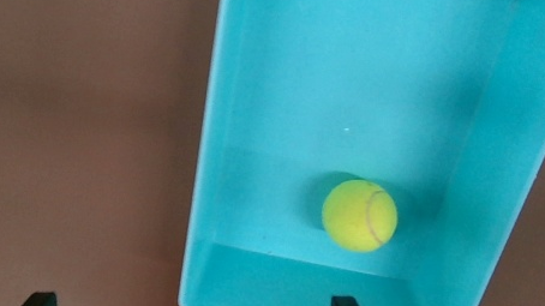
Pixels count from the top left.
Does the tennis ball have a width larger than 0.1 m?
A) Yes
B) No
Answer:
B
Which direction in the image, down or up, should the blue bin at <408, 69> be moved toward the tennis ball?
A) up
B) down
Answer:
B
Does the tennis ball have to shift right or left so it's in the horizontal middle of the photo?
A) right
B) left
Answer:
B
